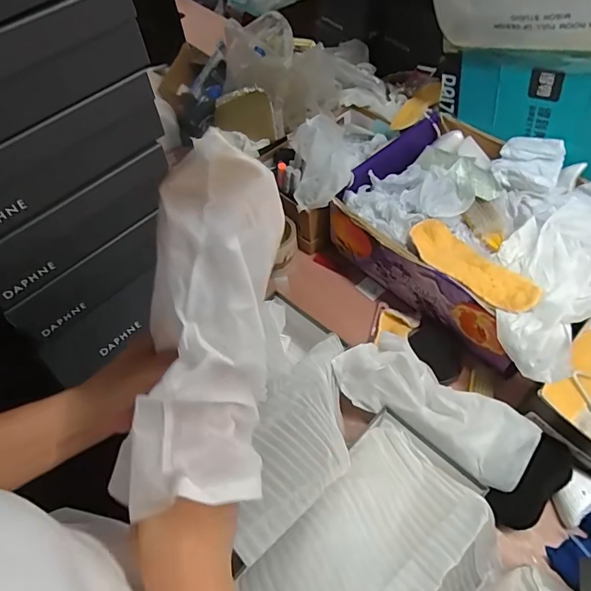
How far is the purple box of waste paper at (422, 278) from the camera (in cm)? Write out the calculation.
Opposite edges: (425, 117), (505, 374)
Actual size across the view ≈ 45.9 cm
Apparent size = √((505 - 425)² + (374 - 117)²) = 269 px
Focal length ≈ 440 px
Depth = focal length × actual size / apparent size = 440 × 45.9 / 269 = 75.1 cm
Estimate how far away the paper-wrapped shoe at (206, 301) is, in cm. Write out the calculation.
Opposite edges: (218, 129), (149, 517)
Actual size across the view ≈ 26.7 cm
Apparent size = √((218 - 149)² + (517 - 129)²) = 394 px
Depth = focal length × actual size / apparent size = 440 × 26.7 / 394 = 29.8 cm
